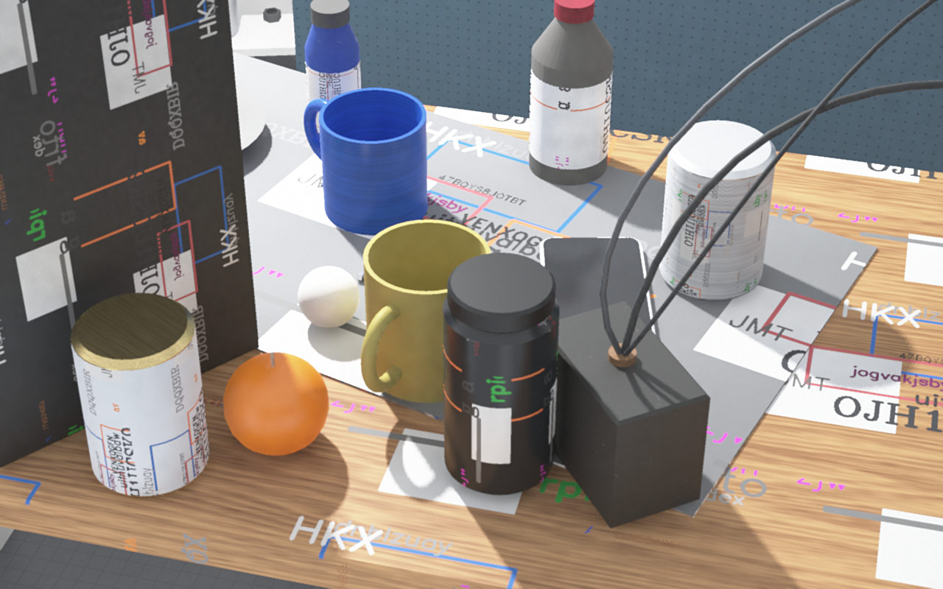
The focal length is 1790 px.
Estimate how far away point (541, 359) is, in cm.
105.1
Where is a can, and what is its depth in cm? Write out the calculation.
Location: (141, 394)
Opposite edges: (127, 294), (156, 495)
Size in pixels = √((156 - 127)² + (495 - 294)²) = 203 px
Actual size ≈ 12.6 cm
Depth = focal length × actual size / size in pixels = 1790 × 12.6 / 203 = 111.1 cm
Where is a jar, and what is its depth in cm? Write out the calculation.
Location: (500, 372)
Opposite edges: (501, 252), (501, 495)
Size in pixels = 495 - 252 = 243 px
Actual size ≈ 15.2 cm
Depth = focal length × actual size / size in pixels = 1790 × 15.2 / 243 = 112.0 cm
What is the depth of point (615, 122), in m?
1.803
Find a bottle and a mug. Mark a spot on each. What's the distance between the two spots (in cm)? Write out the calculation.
Bottle: pixel (570, 97), depth ≈ 134.5 cm
Mug: pixel (410, 315), depth ≈ 114.0 cm
Difference in the image plane ≈ 19.8 cm
Depth difference = 134.5 - 114.0 = 20.5 cm
Total distance = √(difference in the image plane² + depth difference²) = √(19.8² + 20.5²) = 28.5 cm
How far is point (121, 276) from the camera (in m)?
1.118
